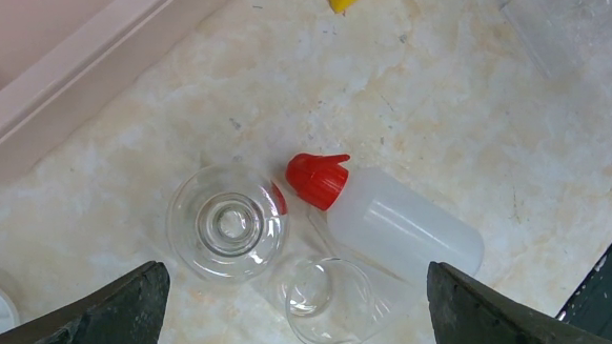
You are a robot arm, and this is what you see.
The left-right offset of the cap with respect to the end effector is 0.014 m to the right.
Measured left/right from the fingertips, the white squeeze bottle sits 0.061 m to the right.
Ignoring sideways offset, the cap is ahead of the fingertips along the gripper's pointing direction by 0.136 m.
